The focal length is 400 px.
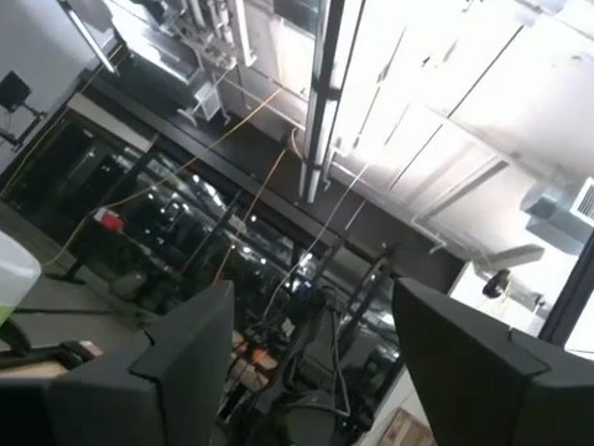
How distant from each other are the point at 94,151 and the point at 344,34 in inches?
137.68

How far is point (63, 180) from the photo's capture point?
429.1 centimetres

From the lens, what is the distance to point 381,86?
117.24 inches

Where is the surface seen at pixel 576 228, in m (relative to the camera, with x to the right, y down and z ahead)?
(1.833, 0.037, 2.677)

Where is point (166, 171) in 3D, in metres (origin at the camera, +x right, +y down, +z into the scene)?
(-1.449, -0.569, 4.395)

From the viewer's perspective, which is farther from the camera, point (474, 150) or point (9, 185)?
point (9, 185)

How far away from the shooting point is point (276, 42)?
363.5 centimetres

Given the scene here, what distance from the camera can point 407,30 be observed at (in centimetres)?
249.2

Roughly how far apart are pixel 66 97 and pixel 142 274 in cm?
234.2

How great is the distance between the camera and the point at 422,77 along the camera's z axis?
2745mm

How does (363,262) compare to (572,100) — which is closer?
(572,100)

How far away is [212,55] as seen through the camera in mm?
4228

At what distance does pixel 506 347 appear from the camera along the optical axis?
0.068 m

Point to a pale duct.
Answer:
(503, 253)

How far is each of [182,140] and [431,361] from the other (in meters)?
4.746

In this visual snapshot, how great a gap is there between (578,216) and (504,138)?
691 mm

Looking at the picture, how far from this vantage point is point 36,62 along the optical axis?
167.47 inches
